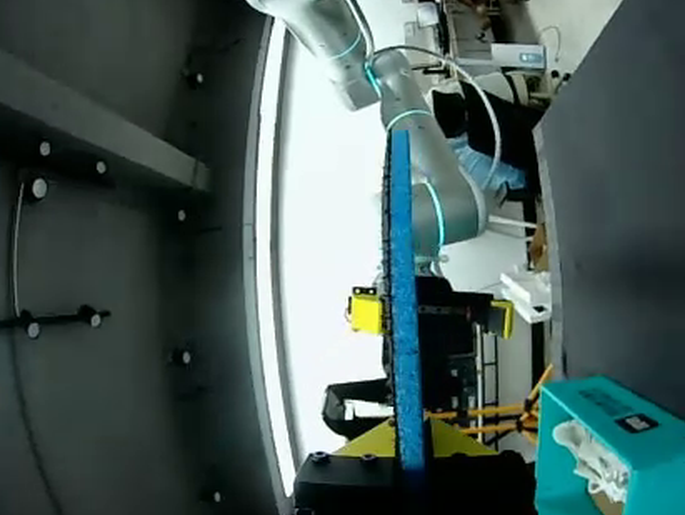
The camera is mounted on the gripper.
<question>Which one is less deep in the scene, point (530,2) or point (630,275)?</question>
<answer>point (630,275)</answer>
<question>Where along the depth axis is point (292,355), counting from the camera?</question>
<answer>11.0 ft</answer>
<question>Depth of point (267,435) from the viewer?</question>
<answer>9.4 ft</answer>
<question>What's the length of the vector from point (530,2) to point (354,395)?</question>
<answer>12.0 ft</answer>
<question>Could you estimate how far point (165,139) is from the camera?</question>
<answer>9.5 ft</answer>
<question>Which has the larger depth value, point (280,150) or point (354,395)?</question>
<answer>point (280,150)</answer>
